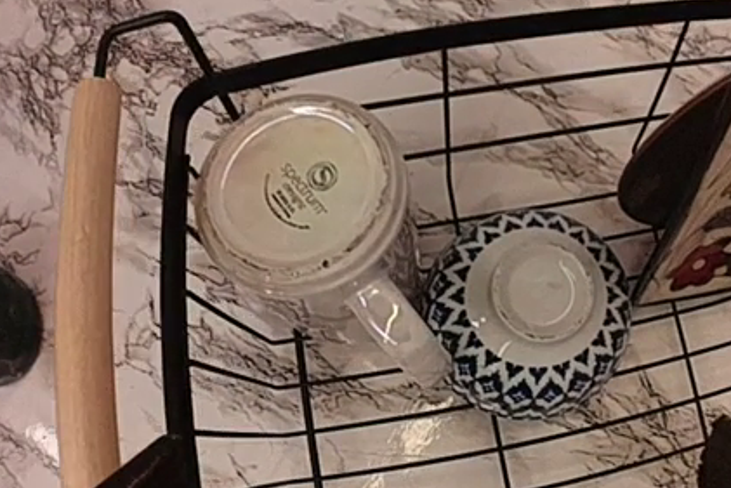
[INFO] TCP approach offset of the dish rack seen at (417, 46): 0.180 m
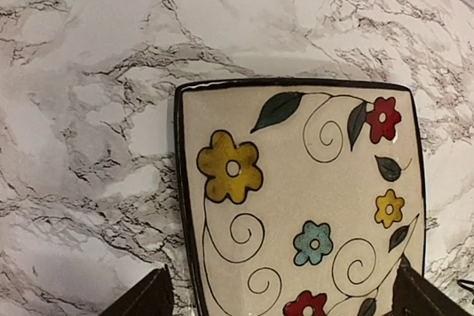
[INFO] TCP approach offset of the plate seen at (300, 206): 0.111 m
